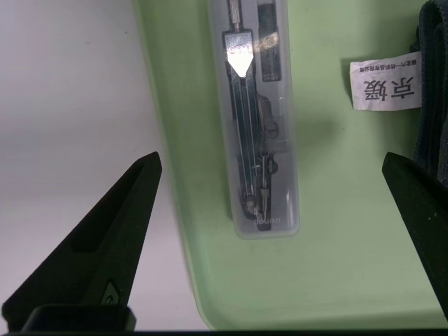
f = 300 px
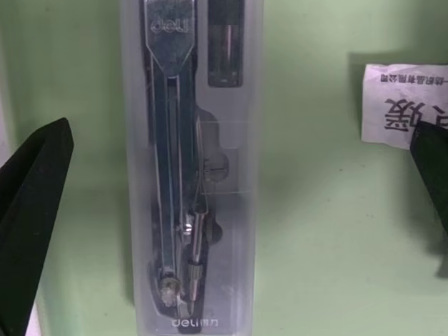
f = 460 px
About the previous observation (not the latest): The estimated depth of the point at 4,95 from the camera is 0.179 metres.
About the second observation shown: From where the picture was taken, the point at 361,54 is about 0.130 metres away.
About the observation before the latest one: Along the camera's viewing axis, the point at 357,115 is 0.153 metres out.
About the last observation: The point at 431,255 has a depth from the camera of 0.153 metres.
